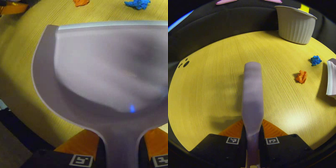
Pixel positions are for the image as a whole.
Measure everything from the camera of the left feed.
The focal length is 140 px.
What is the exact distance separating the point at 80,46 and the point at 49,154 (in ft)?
0.478

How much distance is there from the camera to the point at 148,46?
147 mm

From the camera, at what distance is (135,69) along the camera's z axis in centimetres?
15.4

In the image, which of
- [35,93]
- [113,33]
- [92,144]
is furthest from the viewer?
[35,93]

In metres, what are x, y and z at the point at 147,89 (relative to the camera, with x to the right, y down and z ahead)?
(0.075, 0.010, 0.148)

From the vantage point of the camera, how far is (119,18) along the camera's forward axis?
0.210 meters

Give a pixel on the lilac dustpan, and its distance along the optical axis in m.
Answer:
[120,72], 0.160 m

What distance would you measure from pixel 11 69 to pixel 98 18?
0.232 meters

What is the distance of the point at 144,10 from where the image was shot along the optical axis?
19.5cm

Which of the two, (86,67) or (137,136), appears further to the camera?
(86,67)

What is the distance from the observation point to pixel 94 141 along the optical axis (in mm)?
112

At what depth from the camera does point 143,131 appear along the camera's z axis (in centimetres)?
10.9

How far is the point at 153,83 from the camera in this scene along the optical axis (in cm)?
14.7

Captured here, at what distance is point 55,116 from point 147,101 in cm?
16.0

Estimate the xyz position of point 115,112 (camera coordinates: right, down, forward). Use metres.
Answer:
(0.036, 0.039, 0.154)

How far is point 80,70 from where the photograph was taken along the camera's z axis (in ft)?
0.567

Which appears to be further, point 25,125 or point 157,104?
point 25,125

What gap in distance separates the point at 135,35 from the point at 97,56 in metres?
0.058
